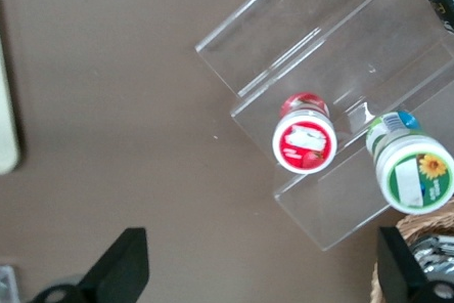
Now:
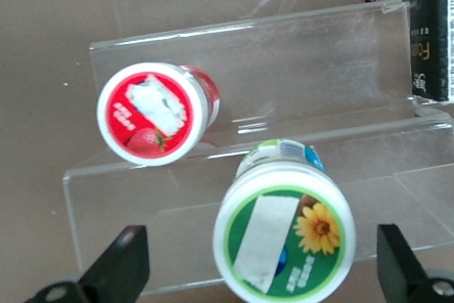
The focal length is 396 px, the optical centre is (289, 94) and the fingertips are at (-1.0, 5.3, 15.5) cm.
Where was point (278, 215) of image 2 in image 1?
[409, 170]
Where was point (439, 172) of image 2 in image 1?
out of view
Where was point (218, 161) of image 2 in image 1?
[352, 145]
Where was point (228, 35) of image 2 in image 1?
[307, 61]
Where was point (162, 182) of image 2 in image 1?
[327, 173]
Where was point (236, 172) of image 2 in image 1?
[367, 148]
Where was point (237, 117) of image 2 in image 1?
[343, 108]
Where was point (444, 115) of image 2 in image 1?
out of view
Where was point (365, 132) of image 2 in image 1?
[429, 81]
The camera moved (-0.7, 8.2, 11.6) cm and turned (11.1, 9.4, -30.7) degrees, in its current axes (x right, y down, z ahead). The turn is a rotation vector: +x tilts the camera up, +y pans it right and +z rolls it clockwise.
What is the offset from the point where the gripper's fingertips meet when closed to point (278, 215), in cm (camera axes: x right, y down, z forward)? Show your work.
Same point in image 1: (409, 170)
Lens distortion: small
Corrected for the turn = (409, 170) rotated by (-11.1, -9.4, 30.7) degrees = (272, 284)
Disparity in y = 284 − 215 = 69 px
Pixels from centre = 284 − 94 = 190 px
Depth = (focal length × move down − pixels from centre × move ahead) / disparity = (396 × 8.2 − 190 × 11.6) / 69 = (3247.2 − 2204) / 69 = 1043.2 / 69 = 15.1 cm
Right of the camera = (x − centre x) × depth / focal length = (278 − 289) × 15.1 / 396 = -0.4 cm
Down from the camera = (y − centre y) × depth / focal length = (215 − 94) × 15.1 / 396 = 4.6 cm
Offset = (right, down, depth) − fingertips = (-0.4, 4.6, 15.1) − (-1.0, 5.3, 15.5) = (0.6, -0.7, -0.4) cm
Between the fingers? yes
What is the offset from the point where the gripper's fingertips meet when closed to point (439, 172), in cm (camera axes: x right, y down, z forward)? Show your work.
Same point in image 1: out of view, so can't triangulate
Estimated depth ≈ 23.7 cm
Right of the camera = (x − centre x) × depth / focal length = (439 − 289) × 23.7 / 396 = 9.0 cm
Down from the camera = (y − centre y) × depth / focal length = (172 − 94) × 23.7 / 396 = 4.7 cm
Offset = (right, down, depth) − fingertips = (9.0, 4.7, 23.7) − (-1.0, 5.3, 15.5) = (10.0, -0.6, 8.2) cm
Between the fingers? no
